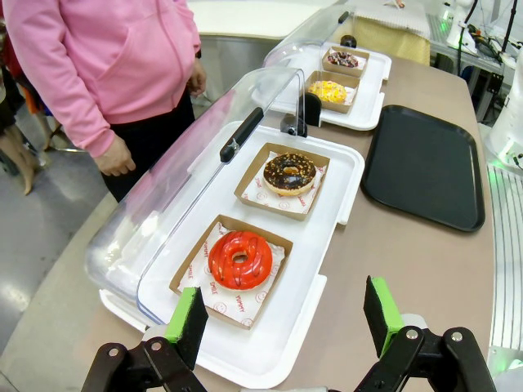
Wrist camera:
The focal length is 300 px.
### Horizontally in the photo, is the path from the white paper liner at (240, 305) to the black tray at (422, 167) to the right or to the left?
right

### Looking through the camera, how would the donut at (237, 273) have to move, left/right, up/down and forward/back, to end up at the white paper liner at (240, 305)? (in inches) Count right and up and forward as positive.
(0.1, -1.9, 0.1)

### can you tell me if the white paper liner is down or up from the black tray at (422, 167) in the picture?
down

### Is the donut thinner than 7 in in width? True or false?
true

